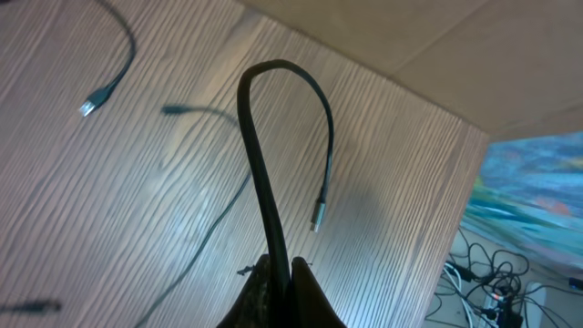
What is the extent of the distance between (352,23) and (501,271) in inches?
54.78

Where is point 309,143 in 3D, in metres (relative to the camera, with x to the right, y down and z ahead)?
(0.029, -0.027, 0.415)

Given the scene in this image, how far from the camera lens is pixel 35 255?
0.357 metres

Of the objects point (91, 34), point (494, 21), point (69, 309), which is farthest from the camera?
point (91, 34)

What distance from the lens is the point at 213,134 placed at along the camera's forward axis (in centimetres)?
39.8

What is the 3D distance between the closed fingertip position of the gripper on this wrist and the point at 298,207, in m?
0.313

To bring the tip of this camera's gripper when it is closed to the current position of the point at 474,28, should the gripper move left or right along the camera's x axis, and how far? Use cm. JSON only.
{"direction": "right", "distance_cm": 18.4}

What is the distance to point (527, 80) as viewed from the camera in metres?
0.319

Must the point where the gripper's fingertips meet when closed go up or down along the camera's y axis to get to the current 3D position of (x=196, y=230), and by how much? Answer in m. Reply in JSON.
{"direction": "down", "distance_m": 0.055}

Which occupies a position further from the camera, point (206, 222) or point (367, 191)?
point (367, 191)

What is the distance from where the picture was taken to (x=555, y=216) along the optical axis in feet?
2.254

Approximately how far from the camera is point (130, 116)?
15.18 inches

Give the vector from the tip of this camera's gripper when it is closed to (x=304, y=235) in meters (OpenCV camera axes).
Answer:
(0.022, 0.065, 0.310)

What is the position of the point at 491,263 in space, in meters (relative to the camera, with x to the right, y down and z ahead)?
(0.877, 0.438, 1.266)

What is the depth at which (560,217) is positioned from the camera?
26.73 inches

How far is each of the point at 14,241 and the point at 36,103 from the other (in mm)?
172

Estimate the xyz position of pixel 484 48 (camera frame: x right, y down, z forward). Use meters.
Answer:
(0.205, -0.119, 0.307)

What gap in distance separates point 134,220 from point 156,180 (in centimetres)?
5.6

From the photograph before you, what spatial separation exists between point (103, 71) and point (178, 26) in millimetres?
116

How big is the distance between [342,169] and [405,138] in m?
0.108

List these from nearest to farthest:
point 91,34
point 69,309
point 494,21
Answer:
point 494,21 → point 69,309 → point 91,34

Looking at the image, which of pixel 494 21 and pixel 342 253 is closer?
pixel 494 21

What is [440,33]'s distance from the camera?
1.028ft

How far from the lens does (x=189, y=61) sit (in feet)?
1.317

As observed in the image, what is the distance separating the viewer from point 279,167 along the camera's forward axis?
16.02 inches

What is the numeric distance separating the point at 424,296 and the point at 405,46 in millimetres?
343

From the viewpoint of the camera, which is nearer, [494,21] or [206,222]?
[494,21]
